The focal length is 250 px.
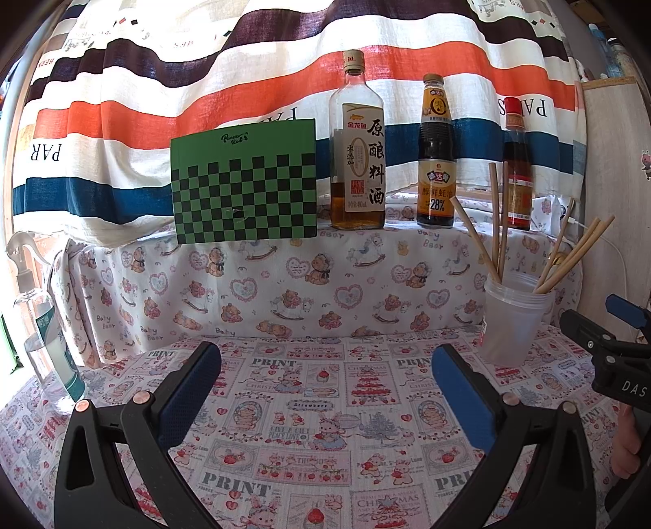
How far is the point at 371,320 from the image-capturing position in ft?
1.095

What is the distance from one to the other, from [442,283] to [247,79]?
413 mm

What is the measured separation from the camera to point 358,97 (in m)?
0.259

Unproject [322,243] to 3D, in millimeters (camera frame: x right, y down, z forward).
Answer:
(-3, -35, 299)

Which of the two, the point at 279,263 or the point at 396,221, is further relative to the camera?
the point at 396,221

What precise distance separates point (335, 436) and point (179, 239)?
0.276 meters

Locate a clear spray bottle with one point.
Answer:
(45, 330)

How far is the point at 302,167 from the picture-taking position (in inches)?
9.73

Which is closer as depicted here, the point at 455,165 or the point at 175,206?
the point at 175,206

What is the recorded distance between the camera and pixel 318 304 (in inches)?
12.52

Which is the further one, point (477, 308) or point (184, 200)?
point (477, 308)

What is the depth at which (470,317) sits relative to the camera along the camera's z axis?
13.39 inches

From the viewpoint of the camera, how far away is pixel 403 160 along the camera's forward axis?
13.83 inches

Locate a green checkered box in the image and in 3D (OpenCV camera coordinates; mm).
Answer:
(244, 187), at (-87, -92, 252)

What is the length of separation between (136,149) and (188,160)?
149mm

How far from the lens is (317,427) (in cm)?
19.3

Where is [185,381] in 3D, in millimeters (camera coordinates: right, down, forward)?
(-47, 37, 70)

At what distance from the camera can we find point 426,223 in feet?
1.126

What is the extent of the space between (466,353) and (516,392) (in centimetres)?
9.6
